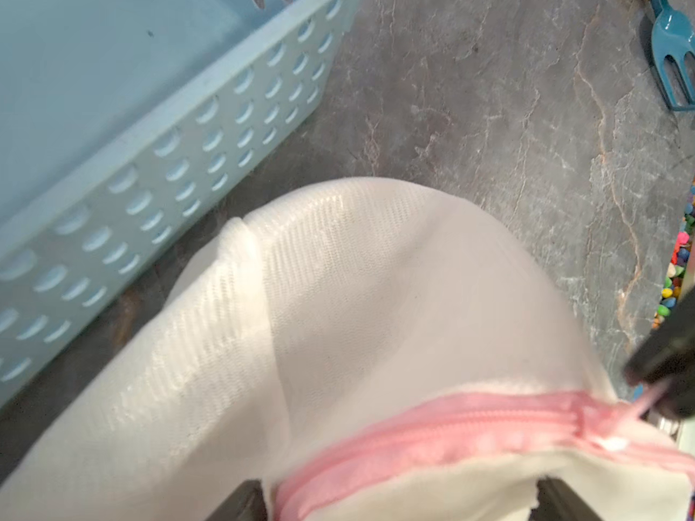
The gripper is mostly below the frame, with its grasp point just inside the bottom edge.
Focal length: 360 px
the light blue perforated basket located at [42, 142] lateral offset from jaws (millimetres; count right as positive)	-146
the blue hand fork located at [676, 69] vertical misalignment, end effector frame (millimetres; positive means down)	-108
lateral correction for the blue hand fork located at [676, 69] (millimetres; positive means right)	243
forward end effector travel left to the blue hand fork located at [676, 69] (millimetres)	302
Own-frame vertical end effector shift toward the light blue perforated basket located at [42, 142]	up
